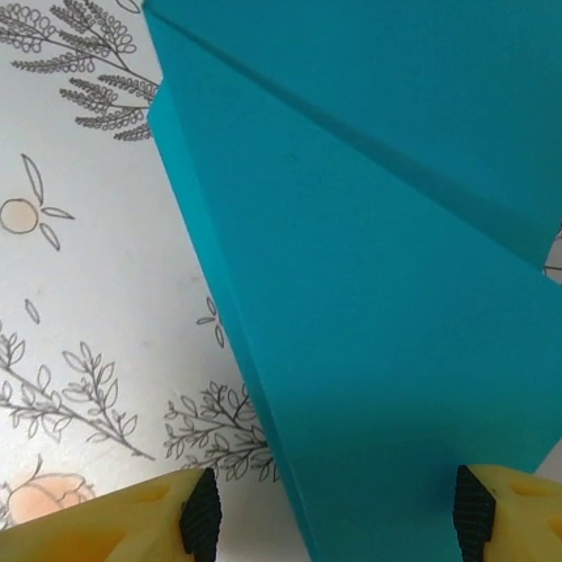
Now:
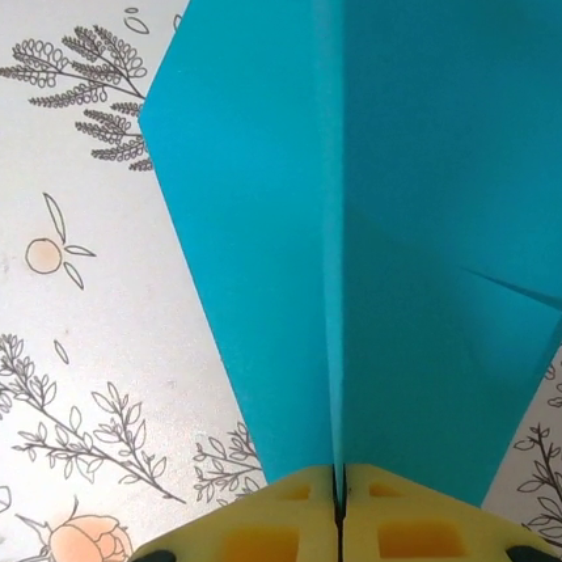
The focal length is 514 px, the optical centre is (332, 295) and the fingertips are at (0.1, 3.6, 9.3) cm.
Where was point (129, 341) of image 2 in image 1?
[105, 302]
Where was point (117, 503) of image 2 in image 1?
[84, 462]
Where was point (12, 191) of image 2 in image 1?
out of view
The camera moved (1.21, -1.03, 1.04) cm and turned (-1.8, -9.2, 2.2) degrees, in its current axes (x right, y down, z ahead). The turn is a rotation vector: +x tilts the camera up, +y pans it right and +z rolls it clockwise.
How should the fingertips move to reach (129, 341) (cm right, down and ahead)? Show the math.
Same point in image 1: (105, 302)
Lens distortion: small
With the camera's turn undone = (105, 302) rotated by (1.8, 9.2, -2.2) degrees = (198, 293)
Parallax in x = 198 − 129 = 69 px
Pixels from centre = 198 − 332 = -134 px
Depth = (focal length × move right − pixels from centre × move ahead) ÷ parallax = (514 × 1.21 − (-134) × 1.04) ÷ 69 = (621.94 − (-139.36)) ÷ 69 = 761.3 ÷ 69 = 11.0 cm
Right of the camera = (x − centre x) × depth ÷ focal length = (129 − 332) × 11.0 ÷ 514 = -4.3 cm
Down from the camera = (y − centre y) × depth ÷ focal length = (341 − 295) × 11.0 ÷ 514 = 1.0 cm
Offset = (right, down, depth) − fingertips = (-4.3, 1.0, 11.0) − (0.1, 3.6, 9.3) = (-4.4, -2.6, 1.7) cm
Between the fingers? no
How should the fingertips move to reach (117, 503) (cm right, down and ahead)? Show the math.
Same point in image 1: (84, 462)
Lens distortion: small
With the camera's turn undone = (84, 462) rotated by (1.8, 9.2, -2.2) degrees = (187, 442)
Parallax in x = 187 − 117 = 70 px
Pixels from centre = 187 − 332 = -145 px
Depth = (focal length × move right − pixels from centre × move ahead) ÷ parallax = (514 × 1.21 − (-145) × 1.04) ÷ 70 = (621.94 − (-150.8)) ÷ 70 = 772.74 ÷ 70 = 11.0 cm
Right of the camera = (x − centre x) × depth ÷ focal length = (117 − 332) × 11.0 ÷ 514 = -4.6 cm
Down from the camera = (y − centre y) × depth ÷ focal length = (503 − 295) × 11.0 ÷ 514 = 4.5 cm
Offset = (right, down, depth) − fingertips = (-4.6, 4.5, 11.0) − (0.1, 3.6, 9.3) = (-4.7, 0.9, 1.7) cm
Between the fingers? maybe
